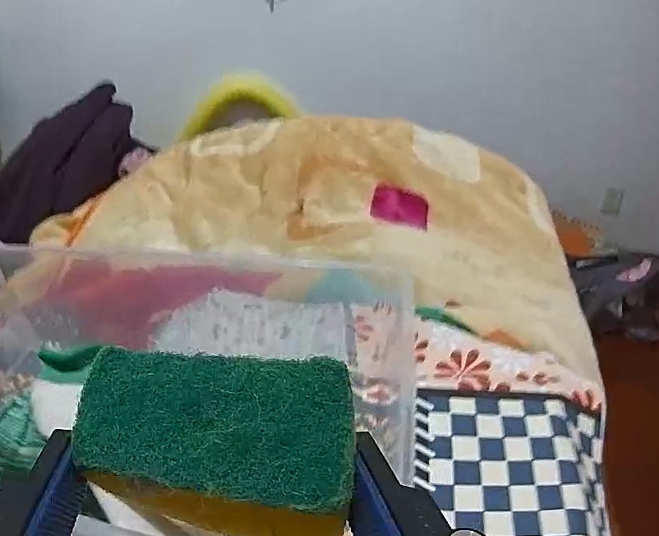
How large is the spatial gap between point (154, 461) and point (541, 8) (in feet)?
5.340

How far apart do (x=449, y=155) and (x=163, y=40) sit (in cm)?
104.6

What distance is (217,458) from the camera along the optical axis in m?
0.096

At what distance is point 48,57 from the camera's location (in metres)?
1.397

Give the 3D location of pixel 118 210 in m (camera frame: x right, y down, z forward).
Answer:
(-0.317, -0.092, 0.726)

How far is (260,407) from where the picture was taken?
0.104m

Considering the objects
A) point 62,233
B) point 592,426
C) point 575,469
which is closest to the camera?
point 575,469

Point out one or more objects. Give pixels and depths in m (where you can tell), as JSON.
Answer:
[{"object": "clear box", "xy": [187, 300]}, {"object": "green-and-yellow sponge", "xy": [212, 432], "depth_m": 0.100}, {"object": "patterned bedspread", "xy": [492, 456], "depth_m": 0.244}, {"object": "peach blanket", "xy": [303, 202], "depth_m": 0.724}, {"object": "white-and-green cloth", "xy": [49, 398], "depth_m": 0.192}]

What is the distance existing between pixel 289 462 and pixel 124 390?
0.041 m

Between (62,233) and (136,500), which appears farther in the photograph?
(62,233)

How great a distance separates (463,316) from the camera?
1.727ft

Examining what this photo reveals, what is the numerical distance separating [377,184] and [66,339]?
1.762 feet

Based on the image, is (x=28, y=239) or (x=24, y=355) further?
(x=28, y=239)

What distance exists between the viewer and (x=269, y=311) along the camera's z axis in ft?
0.890

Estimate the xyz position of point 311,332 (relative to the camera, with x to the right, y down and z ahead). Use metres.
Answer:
(-0.010, 0.035, 0.275)

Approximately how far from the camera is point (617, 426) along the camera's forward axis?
3.632 feet

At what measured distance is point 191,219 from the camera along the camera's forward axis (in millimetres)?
724

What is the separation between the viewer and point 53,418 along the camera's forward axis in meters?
0.184
